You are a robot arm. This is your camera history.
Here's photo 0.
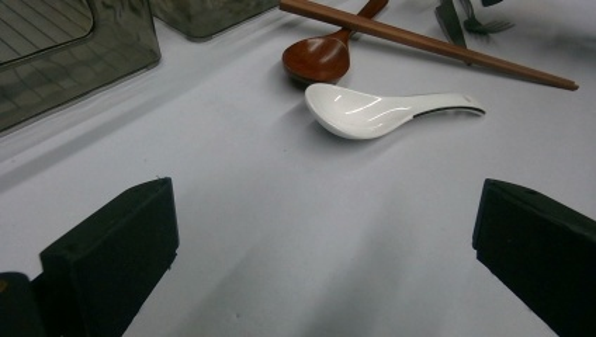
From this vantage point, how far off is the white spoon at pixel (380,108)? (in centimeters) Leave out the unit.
18.2
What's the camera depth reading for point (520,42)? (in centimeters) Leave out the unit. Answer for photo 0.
29.1
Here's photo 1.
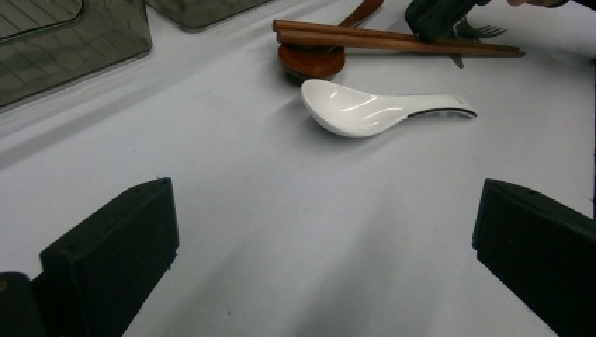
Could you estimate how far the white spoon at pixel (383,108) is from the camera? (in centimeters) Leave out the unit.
18.3
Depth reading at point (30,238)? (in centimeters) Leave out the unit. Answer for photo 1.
11.4
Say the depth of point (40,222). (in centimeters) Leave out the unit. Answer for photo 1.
11.8
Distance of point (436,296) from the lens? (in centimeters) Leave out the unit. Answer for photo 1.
13.1
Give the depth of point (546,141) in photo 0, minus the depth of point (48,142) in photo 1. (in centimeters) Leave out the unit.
6.7
